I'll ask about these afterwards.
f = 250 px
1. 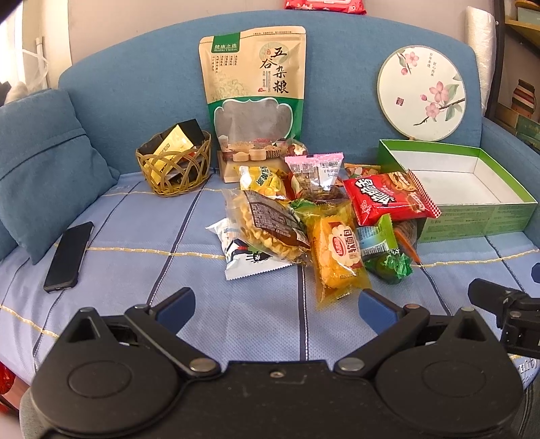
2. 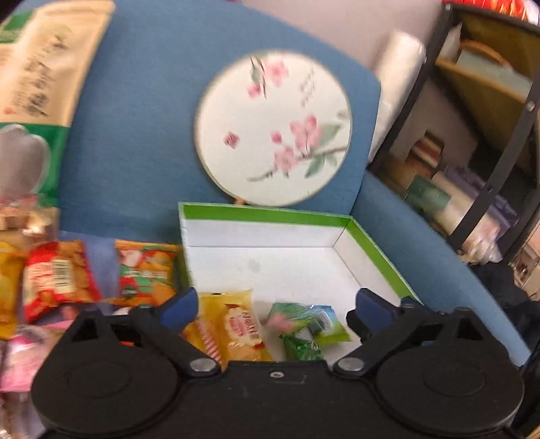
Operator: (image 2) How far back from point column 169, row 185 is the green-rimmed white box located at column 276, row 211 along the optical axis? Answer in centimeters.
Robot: 5.6
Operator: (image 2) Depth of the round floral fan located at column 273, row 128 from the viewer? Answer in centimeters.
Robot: 28.4
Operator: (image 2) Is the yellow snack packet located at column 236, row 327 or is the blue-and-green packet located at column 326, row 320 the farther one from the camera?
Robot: blue-and-green packet
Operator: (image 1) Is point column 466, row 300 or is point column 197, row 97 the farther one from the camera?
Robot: point column 197, row 97
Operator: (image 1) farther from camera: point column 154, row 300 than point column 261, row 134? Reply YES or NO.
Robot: NO.
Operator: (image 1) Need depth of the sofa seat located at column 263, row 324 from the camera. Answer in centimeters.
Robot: 22.5
